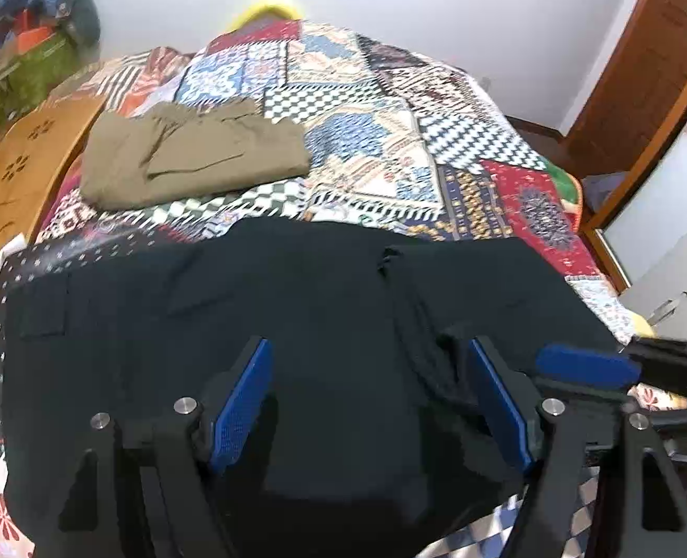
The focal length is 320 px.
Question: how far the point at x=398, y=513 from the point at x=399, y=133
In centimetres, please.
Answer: Straight line: 40.4 cm.

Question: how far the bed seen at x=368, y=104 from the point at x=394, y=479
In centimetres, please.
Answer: Straight line: 47.3 cm.

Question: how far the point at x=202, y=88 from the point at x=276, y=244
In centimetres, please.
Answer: Straight line: 45.0 cm.

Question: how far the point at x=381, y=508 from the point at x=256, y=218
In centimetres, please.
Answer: Straight line: 22.0 cm.

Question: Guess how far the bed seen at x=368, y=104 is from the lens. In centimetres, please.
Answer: 43.8 cm, roughly.

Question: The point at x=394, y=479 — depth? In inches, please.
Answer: About 5.8 in.

